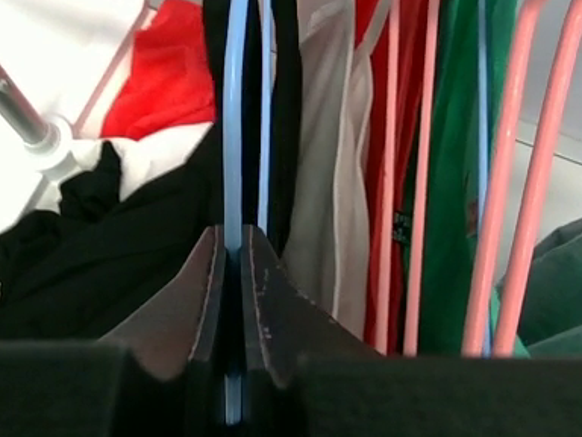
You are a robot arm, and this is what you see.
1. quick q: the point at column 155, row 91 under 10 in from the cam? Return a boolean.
false
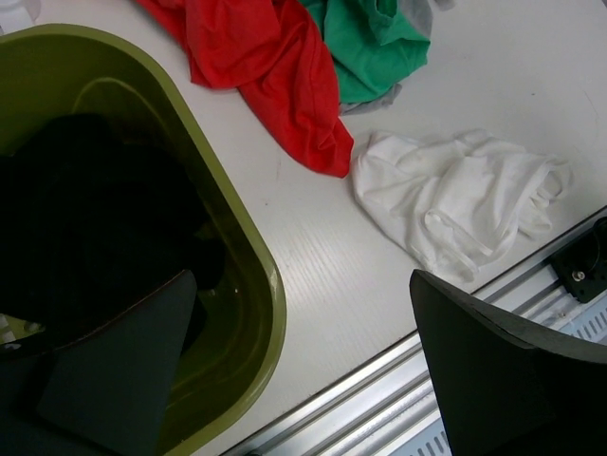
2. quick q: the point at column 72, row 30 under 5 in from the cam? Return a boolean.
false
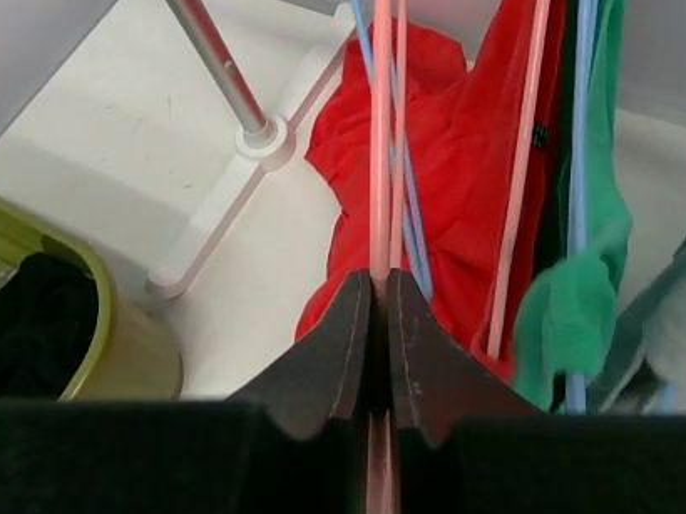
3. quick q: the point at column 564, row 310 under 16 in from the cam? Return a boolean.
true
